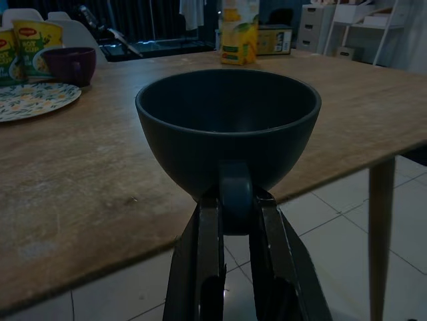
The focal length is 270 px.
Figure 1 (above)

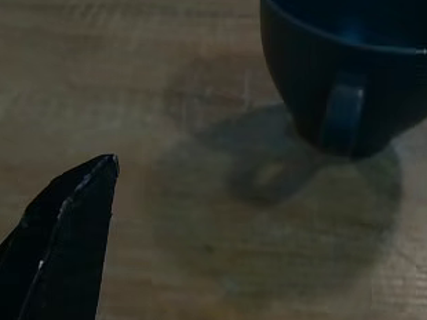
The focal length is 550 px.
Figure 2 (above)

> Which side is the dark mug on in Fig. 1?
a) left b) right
a
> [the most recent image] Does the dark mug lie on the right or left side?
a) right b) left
a
